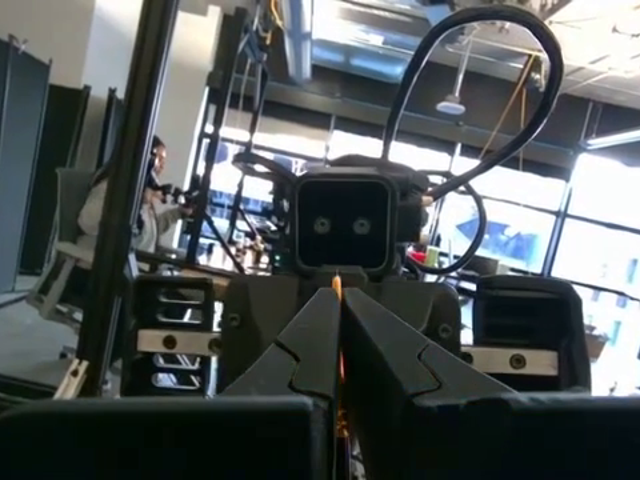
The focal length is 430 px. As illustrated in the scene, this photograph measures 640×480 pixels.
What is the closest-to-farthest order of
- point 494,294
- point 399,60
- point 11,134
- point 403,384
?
point 403,384 → point 494,294 → point 11,134 → point 399,60

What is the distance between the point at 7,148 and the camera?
277.4 centimetres

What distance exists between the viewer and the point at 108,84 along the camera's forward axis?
11.584 feet

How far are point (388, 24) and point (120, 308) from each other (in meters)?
3.752

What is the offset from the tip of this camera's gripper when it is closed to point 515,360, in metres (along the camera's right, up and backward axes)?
(0.069, -0.029, -0.061)

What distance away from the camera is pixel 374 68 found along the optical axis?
4186 mm

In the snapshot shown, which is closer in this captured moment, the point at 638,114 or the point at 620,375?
the point at 620,375

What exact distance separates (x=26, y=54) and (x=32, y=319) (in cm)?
178.6

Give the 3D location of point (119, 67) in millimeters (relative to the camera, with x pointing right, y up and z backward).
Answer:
(-1726, 1484, -3639)

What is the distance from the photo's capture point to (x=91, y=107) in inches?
133.37

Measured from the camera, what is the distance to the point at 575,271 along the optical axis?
181.52 inches

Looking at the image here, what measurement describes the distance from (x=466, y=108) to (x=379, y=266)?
178.98 inches

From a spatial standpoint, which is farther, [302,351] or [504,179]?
[504,179]

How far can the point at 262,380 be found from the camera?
6.3cm

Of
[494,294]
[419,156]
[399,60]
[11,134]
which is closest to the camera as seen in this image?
[494,294]

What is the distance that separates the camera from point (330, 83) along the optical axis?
4.319 m

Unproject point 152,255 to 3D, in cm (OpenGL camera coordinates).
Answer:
(-66.5, -6.0, -170.2)

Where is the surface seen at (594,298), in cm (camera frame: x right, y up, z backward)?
(285.6, -60.5, -458.5)

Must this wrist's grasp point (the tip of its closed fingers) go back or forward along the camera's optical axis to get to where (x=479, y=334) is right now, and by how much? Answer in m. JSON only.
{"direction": "forward", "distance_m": 0.070}

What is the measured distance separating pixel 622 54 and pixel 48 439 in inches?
190.50

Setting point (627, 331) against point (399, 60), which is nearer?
point (399, 60)

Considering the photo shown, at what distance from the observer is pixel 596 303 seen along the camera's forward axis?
4.586m

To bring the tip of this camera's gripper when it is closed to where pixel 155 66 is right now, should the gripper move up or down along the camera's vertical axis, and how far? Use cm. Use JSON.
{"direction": "up", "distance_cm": 24.0}

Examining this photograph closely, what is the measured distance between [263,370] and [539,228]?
16.880ft

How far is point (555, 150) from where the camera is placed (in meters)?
4.546

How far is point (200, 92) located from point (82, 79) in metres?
0.903

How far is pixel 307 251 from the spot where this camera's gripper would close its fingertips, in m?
0.093
